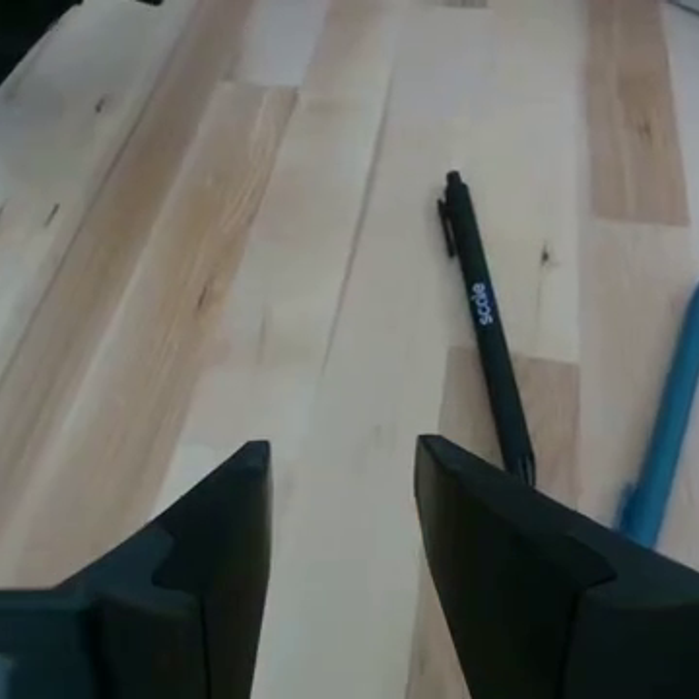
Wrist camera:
<question>Were the wrist camera rolled upside down about its lens axis, would the blue pen at (672, 408) show up to the left or right of the black pen at (484, 327)?</question>
<answer>left</answer>
<question>Suppose the image were accidentally flipped horizontally. Would the blue pen at (672, 408) then show up to the left or right of the black pen at (484, 327)?</question>
<answer>left</answer>
